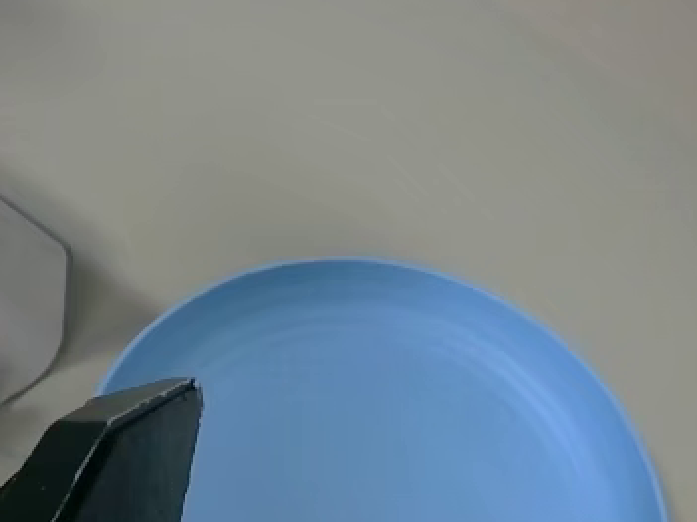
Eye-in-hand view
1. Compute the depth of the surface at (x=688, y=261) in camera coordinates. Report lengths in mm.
386 mm
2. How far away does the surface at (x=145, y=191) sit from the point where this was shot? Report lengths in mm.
342 mm
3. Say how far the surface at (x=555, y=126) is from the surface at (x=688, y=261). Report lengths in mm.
111 mm
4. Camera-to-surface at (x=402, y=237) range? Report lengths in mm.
354 mm
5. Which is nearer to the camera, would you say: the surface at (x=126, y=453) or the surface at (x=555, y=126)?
The surface at (x=126, y=453)
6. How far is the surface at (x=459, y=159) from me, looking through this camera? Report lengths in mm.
406 mm
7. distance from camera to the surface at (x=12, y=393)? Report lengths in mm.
259 mm
